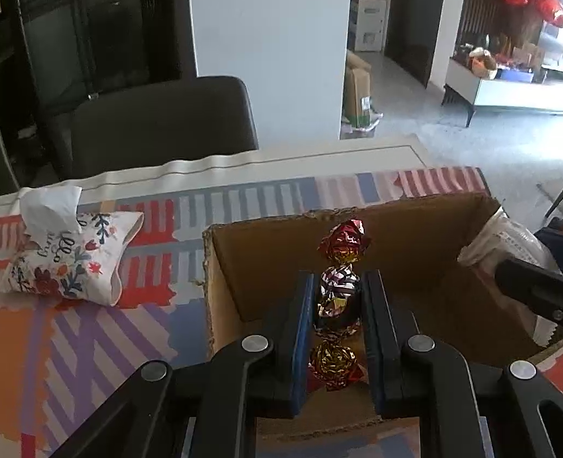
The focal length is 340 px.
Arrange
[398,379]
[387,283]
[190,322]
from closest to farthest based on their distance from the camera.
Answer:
[398,379] < [387,283] < [190,322]

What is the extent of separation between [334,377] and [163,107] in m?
0.58

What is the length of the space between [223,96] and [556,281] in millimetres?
577

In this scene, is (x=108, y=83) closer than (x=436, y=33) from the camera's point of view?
Yes

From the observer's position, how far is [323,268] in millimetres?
282

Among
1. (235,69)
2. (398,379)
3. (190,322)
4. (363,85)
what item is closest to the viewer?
(398,379)

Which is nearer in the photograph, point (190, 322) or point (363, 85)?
point (190, 322)

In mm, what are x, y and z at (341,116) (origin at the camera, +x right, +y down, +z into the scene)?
(274, -529, 1487)

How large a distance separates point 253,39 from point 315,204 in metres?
0.93

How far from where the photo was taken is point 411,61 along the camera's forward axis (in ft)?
8.83

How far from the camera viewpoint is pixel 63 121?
126.9 cm

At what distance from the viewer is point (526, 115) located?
2119 millimetres

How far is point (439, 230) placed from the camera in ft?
0.89

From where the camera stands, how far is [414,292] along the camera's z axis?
1.126 feet

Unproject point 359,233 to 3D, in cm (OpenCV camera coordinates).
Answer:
(3.1, 0.2, 13.0)

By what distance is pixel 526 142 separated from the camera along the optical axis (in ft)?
6.07

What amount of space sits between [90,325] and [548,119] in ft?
10.53

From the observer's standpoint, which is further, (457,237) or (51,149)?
(51,149)

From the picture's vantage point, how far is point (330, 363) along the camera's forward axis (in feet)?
0.37

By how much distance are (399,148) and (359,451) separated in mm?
489

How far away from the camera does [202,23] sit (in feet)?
3.35

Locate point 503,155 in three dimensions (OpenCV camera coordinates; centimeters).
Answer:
(140.5, -44.8, 175.2)

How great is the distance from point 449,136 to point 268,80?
1.33m
